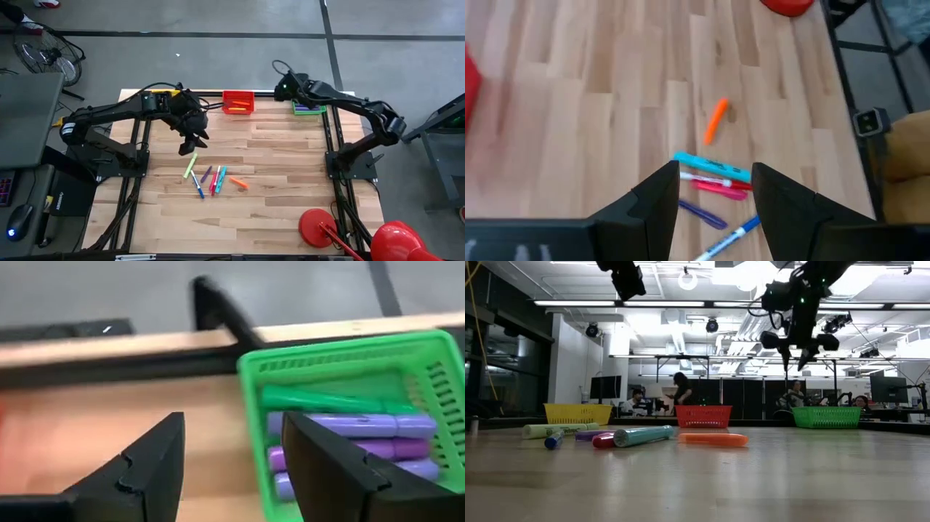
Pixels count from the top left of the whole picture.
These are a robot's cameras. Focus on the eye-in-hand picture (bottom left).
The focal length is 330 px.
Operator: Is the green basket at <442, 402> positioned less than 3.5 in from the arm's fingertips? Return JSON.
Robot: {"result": false}
